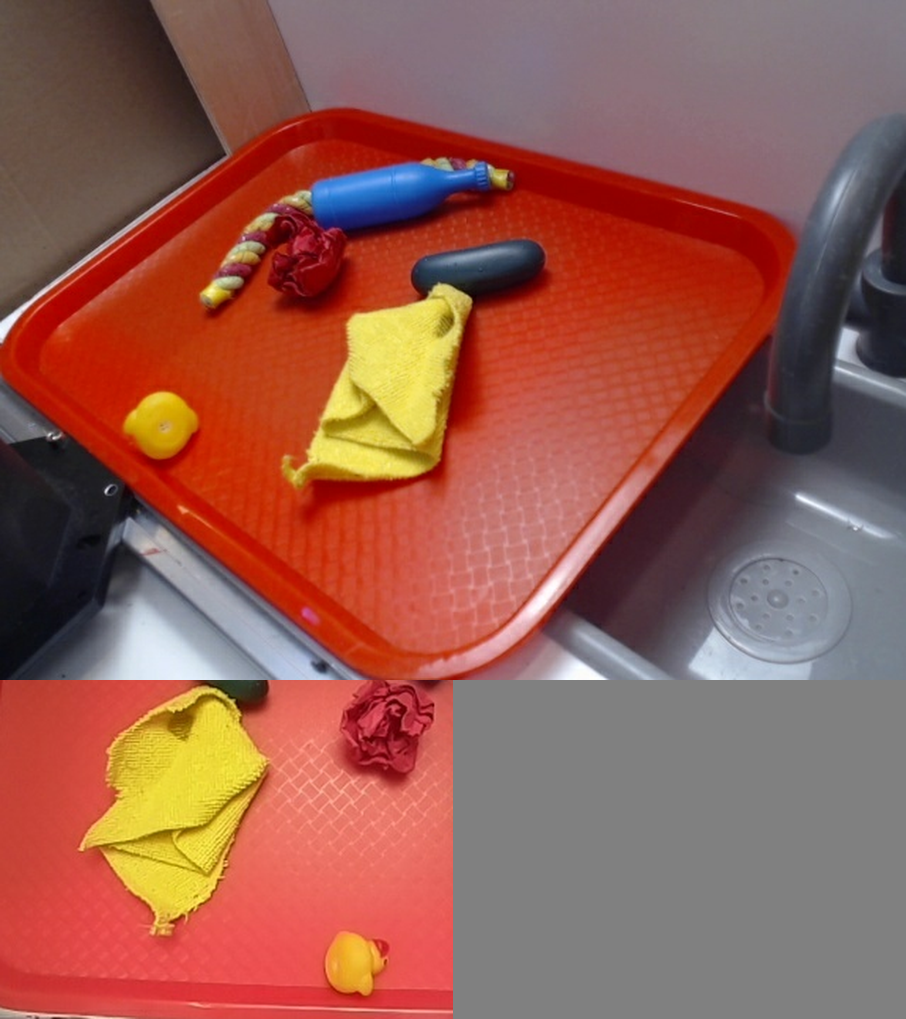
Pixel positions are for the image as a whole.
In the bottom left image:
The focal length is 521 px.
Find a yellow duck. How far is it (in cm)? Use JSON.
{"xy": [356, 961], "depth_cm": 26.5}
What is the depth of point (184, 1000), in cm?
27.9
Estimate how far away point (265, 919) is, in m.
0.29
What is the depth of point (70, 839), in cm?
30.1
